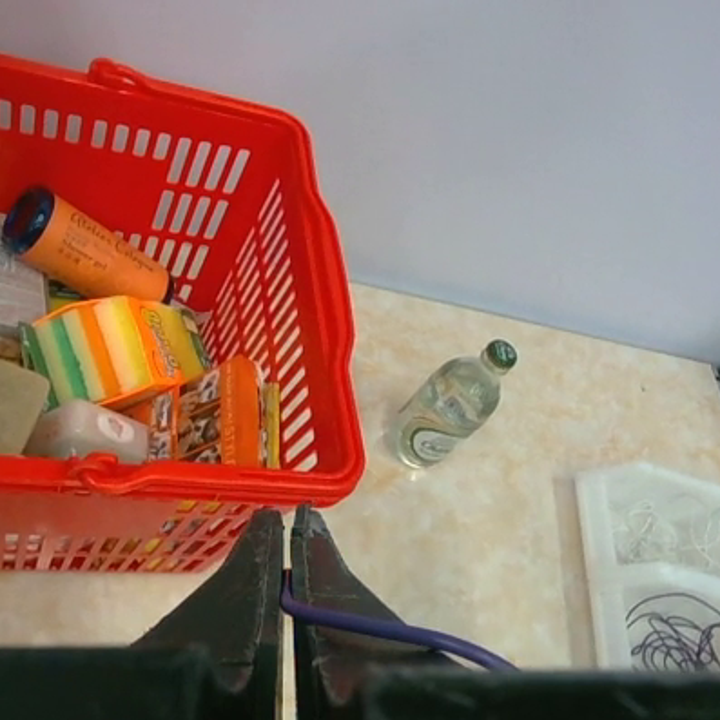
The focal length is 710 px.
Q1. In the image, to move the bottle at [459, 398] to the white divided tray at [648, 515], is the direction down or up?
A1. Down

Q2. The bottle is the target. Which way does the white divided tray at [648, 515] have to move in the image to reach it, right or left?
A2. Left

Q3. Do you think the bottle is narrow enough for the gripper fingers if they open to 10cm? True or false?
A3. True

